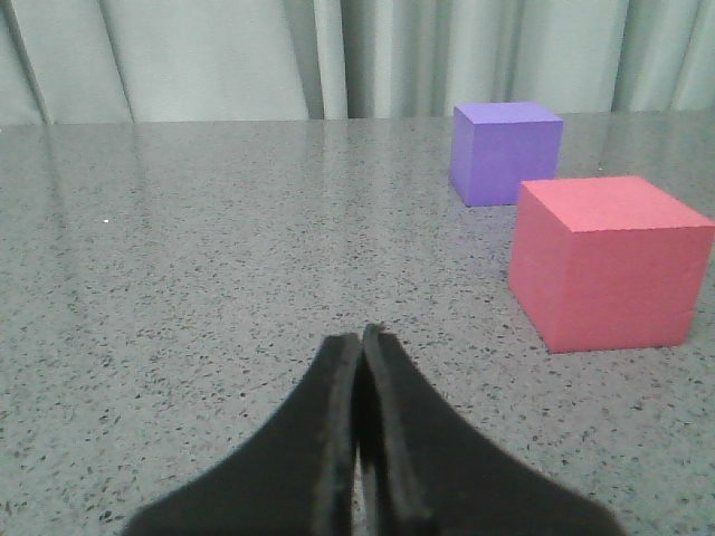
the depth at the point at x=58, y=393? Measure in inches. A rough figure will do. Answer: 9 inches.
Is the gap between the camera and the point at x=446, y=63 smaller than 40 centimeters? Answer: No.
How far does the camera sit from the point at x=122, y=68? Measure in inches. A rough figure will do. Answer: 24 inches.
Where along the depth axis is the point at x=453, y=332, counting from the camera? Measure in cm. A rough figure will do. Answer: 25 centimeters.
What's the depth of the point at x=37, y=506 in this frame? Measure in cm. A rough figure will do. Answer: 18 centimeters.
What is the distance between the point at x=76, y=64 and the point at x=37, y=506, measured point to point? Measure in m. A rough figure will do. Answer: 0.53 meters.
